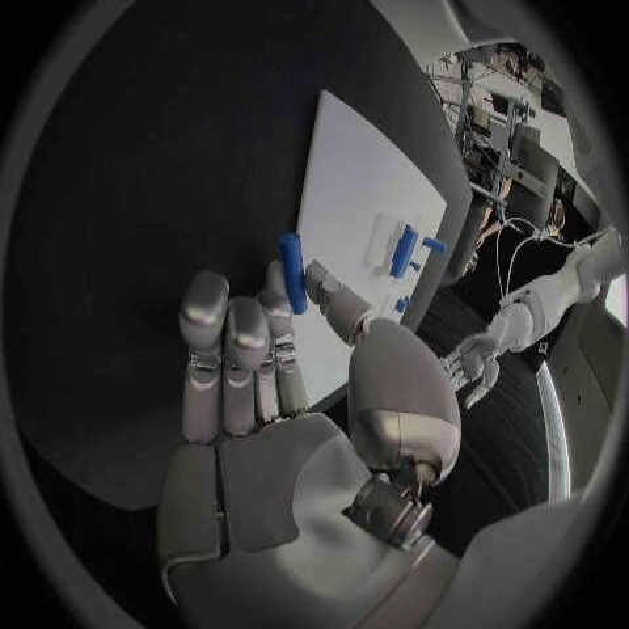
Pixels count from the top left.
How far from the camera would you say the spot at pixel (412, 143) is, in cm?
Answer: 15.9 cm
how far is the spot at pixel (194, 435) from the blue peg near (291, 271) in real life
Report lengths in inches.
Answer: 4.0 in
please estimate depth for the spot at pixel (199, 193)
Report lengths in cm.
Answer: 8.6 cm
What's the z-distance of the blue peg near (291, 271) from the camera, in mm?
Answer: 124 mm
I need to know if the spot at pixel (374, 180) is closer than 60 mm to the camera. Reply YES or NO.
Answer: NO
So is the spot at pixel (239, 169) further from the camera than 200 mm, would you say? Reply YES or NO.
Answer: NO
